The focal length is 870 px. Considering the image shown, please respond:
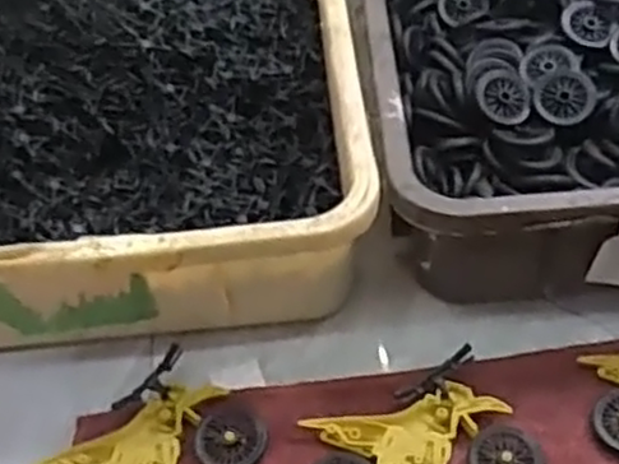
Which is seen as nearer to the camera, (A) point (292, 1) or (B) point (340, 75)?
(B) point (340, 75)

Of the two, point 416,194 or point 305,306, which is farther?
point 305,306

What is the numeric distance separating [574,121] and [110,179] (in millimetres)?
307

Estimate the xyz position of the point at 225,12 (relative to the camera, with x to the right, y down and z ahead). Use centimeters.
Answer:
(-6.2, -16.3, 64.9)

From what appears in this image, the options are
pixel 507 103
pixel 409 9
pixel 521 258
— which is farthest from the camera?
pixel 409 9

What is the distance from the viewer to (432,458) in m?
0.45

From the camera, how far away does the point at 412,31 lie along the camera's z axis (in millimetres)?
625

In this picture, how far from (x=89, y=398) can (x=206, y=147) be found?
19.0 centimetres

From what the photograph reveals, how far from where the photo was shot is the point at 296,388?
19.30 inches

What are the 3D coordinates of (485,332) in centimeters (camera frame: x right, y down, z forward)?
(10.4, 5.9, 51.1)

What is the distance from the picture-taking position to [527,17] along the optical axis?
0.60 metres

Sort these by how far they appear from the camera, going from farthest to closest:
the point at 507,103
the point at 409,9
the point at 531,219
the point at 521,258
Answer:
1. the point at 409,9
2. the point at 507,103
3. the point at 521,258
4. the point at 531,219

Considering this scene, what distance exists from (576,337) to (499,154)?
11.8 centimetres

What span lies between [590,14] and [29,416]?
429mm

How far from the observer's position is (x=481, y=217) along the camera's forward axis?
443 millimetres

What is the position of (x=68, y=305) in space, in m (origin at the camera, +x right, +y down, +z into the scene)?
(-0.137, 0.042, 0.500)

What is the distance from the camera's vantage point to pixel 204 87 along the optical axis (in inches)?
24.38

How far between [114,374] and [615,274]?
0.29 meters

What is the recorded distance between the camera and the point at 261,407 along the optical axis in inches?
18.71

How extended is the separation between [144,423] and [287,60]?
27.9cm

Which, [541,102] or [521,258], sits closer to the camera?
[521,258]

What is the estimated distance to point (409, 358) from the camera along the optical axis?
1.649ft

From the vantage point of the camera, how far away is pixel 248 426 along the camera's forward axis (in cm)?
46.3
